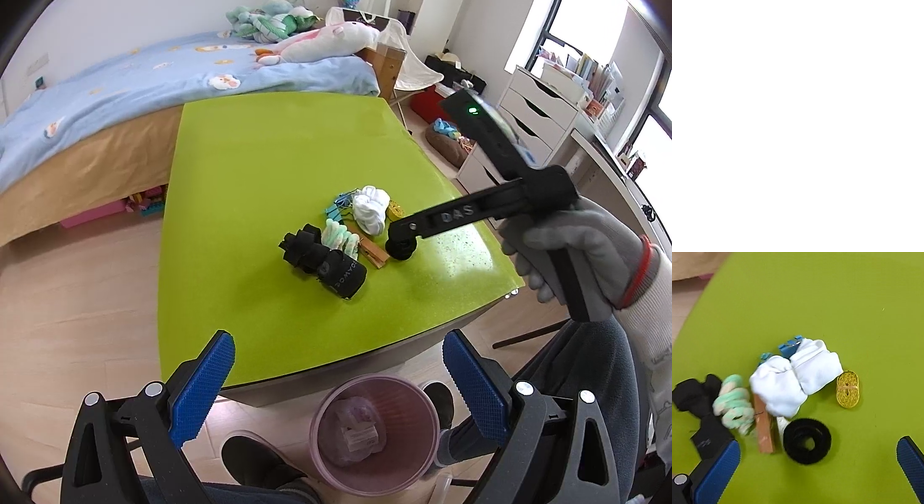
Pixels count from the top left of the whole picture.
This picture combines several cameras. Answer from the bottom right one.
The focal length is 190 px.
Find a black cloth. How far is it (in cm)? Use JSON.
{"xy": [700, 403], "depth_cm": 14.8}
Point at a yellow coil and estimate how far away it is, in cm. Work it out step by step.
Pixel: (848, 389)
Endpoints: (847, 370), (847, 408)
Size in the image = 408 - 370 = 38 px
True size ~ 3.1 cm
Distance from the camera = focal length * true size / size in the image = 190 * 3.1 / 38 = 15.5 cm
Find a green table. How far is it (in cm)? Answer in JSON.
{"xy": [879, 295], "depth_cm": 18.8}
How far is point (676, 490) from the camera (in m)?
0.054
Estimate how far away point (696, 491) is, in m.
0.058
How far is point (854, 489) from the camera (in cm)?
14.0
